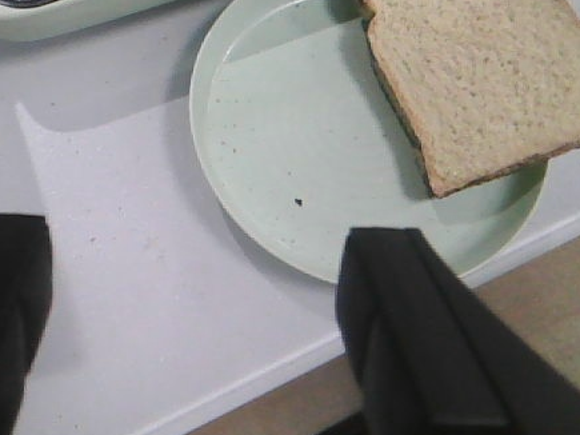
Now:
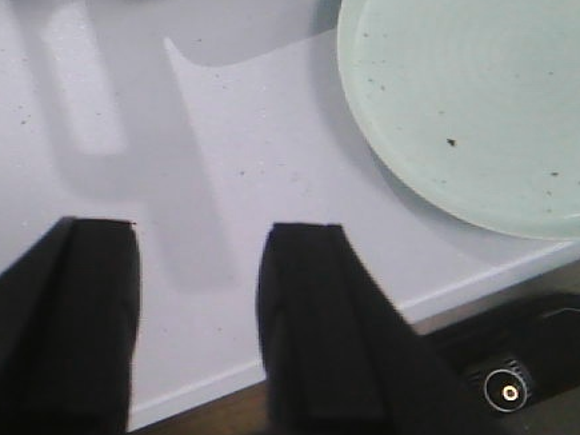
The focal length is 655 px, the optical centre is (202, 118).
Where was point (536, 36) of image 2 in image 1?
[371, 104]
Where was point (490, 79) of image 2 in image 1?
[332, 142]
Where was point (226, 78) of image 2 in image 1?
[79, 141]
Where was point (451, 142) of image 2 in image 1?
[298, 201]
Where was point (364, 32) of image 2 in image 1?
[216, 98]
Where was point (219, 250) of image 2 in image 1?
[66, 323]
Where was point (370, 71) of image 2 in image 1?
[222, 134]
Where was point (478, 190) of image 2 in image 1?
[326, 248]
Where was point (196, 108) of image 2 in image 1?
[47, 173]
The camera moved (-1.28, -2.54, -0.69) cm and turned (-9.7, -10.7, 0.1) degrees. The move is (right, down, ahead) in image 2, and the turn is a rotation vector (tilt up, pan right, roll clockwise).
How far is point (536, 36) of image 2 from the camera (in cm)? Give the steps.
Match in image 1: (371, 104)
Lens distortion: small
Corrected for the turn = (371, 104) rotated by (9.7, 10.7, -0.1) degrees = (515, -14)
Parallax in y = -14 − 36 = -50 px
Pixels from centre = -14 − 118 = -132 px
Depth = (focal length × move down − pixels from centre × move ahead) ÷ parallax = (655 × (-2.54) − (-132) × (-0.69)) ÷ (-50) = (-1663.7 − 91.08) ÷ (-50) = -1754.78 ÷ (-50) = 35.1 cm
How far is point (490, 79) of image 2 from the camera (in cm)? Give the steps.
Match in image 1: (332, 142)
Lens distortion: small
Corrected for the turn = (332, 142) rotated by (9.7, 10.7, -0.1) degrees = (468, 28)
Parallax in y = 28 − 79 = -51 px
Pixels from centre = 28 − 118 = -90 px
Depth = (focal length × move down − pixels from centre × move ahead) ÷ parallax = (655 × (-2.54) − (-90) × (-0.69)) ÷ (-51) = (-1663.7 − 62.1) ÷ (-51) = -1725.8 ÷ (-51) = 33.8 cm
